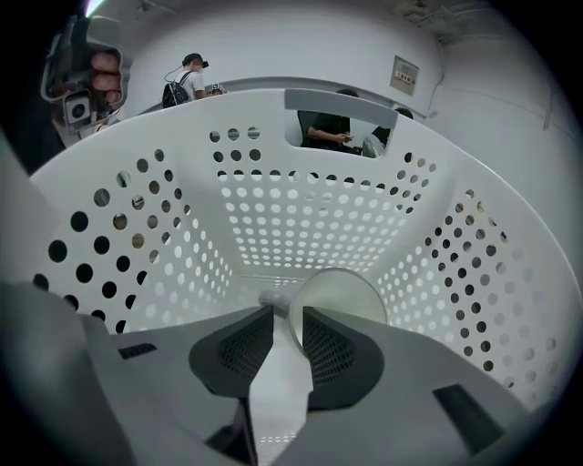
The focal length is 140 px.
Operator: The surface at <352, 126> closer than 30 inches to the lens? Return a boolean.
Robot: False
